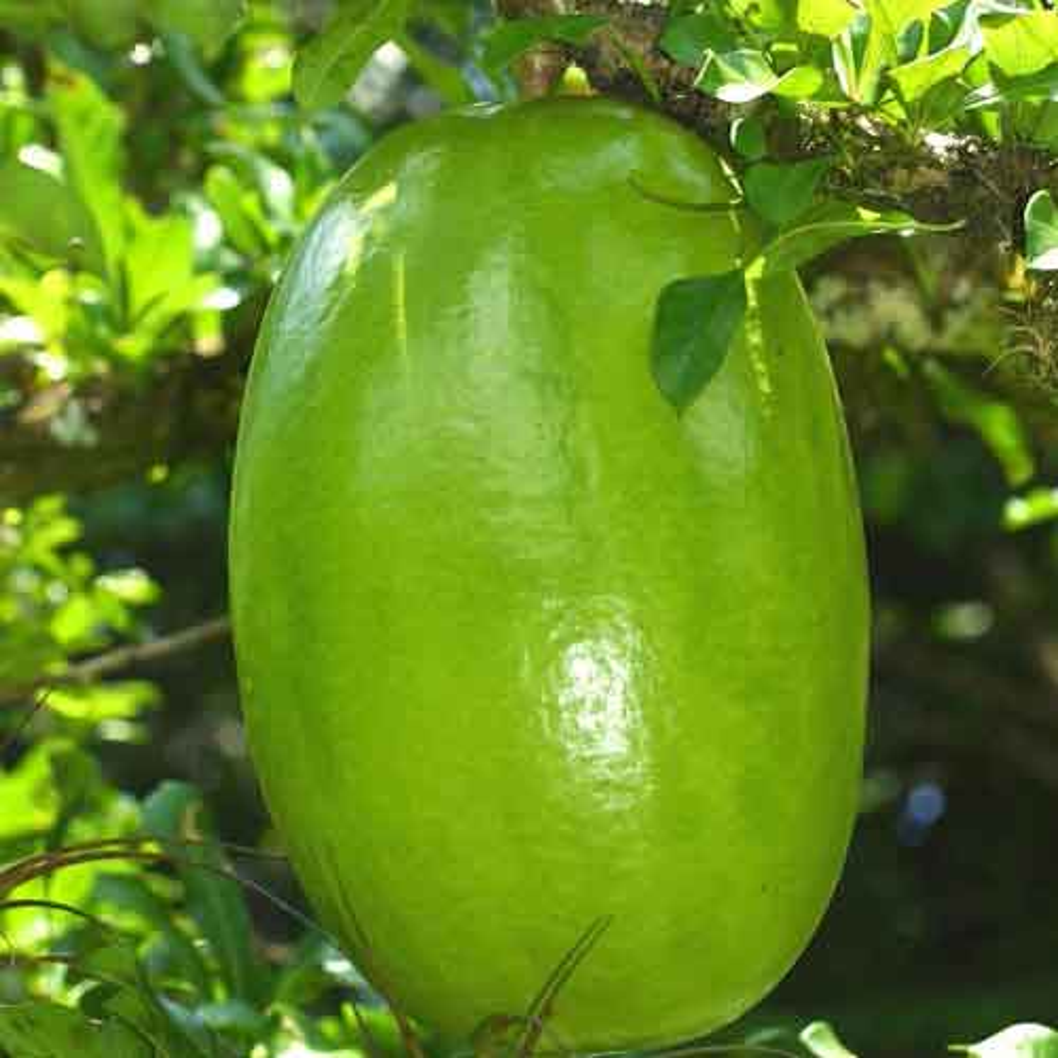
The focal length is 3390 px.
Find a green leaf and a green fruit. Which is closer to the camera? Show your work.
Green leaf: at (208, 885), depth ≈ 101.8 cm
Green fruit: at (549, 582), depth ≈ 80.0 cm
Comparison: 80.0 < 101.8
Closer to the camera: green fruit
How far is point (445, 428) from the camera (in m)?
0.810
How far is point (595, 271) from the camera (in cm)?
82.1
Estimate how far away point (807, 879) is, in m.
0.842
